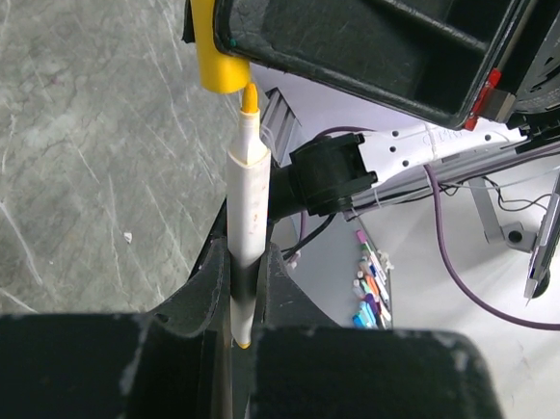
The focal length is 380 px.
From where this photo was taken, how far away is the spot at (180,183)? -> 15.3 inches
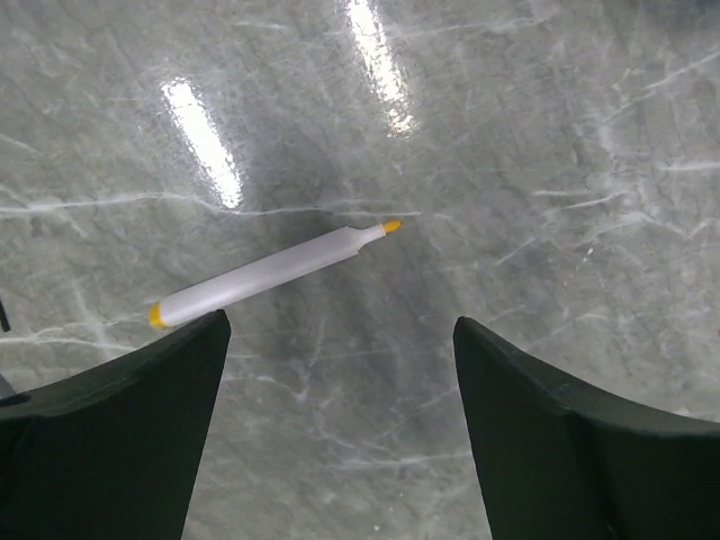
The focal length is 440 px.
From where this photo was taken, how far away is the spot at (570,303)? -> 8.0 inches
